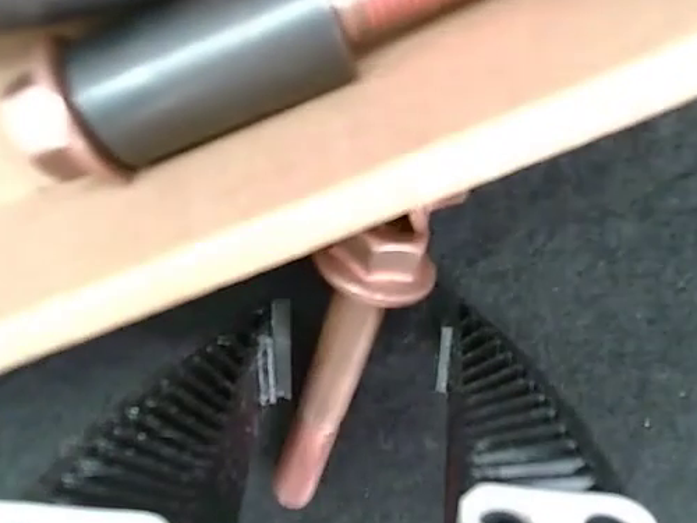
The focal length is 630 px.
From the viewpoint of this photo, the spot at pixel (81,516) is 7.6 centimeters away.
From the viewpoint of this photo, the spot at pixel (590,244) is 10.1 centimeters away.
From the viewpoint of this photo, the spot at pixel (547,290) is 10.6 centimeters away.
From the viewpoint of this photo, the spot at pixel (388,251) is 9.0 centimeters away.
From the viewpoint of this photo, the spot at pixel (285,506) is 14.0 centimeters away.
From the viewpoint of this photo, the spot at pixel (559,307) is 10.8 centimeters away.
